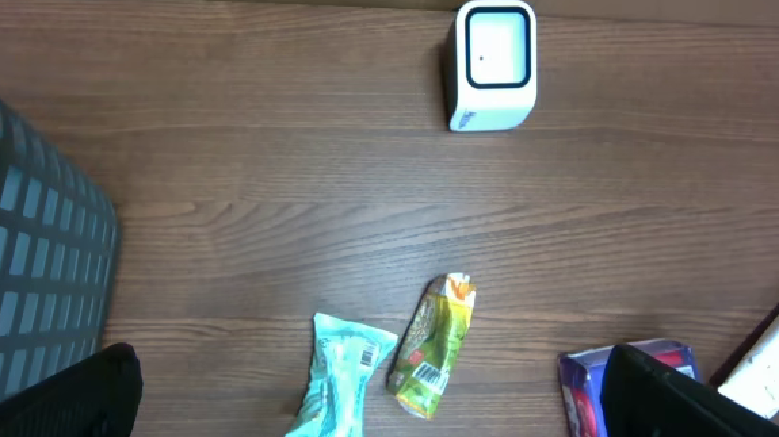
gripper advance needed to reach the white barcode scanner:
16.6 in
gripper advance needed to reach the purple-red packet located at 580,365:
10.0 in
gripper advance needed to reach the green snack packet located at 423,368:
9.2 in
gripper advance needed to reach the teal packet located at 354,345:
10.2 in
